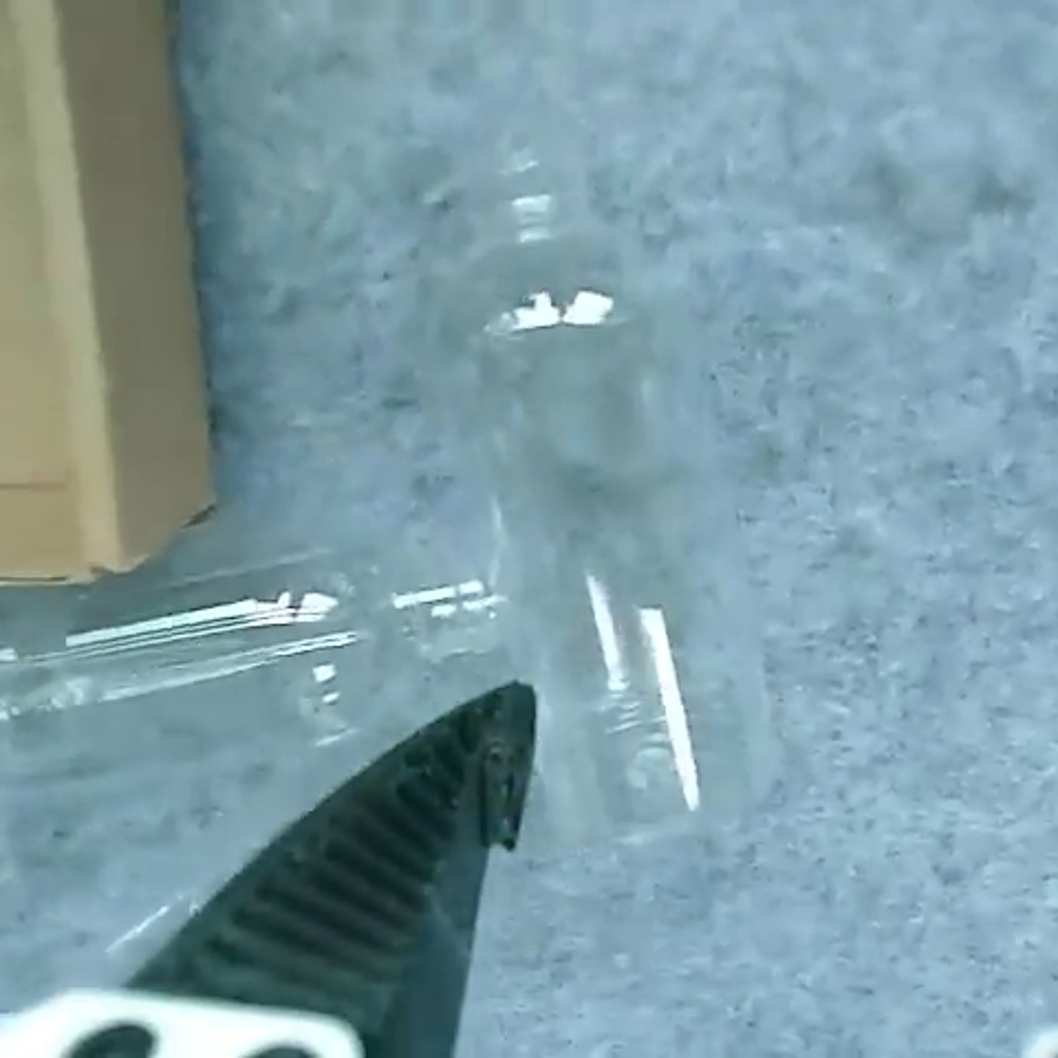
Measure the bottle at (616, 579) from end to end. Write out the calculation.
Physical size: about 13.2 cm
Edge pixels: (529, 149), (667, 829)
Size in the image = sqrt((667 - 529)^2 + (829 - 149)^2) = 694 px
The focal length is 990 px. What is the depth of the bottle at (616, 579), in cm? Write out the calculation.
Distance = focal length * physical size / size in the image = 990 * 13.2 / 694 = 18.8 cm
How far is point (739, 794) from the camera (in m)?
0.201
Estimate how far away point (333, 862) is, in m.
0.092
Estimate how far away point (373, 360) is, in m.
0.176
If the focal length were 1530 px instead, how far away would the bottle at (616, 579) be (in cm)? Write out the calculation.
Distance = focal length * physical size / size in the image = 1530 * 13.2 / 694 = 29.1 cm
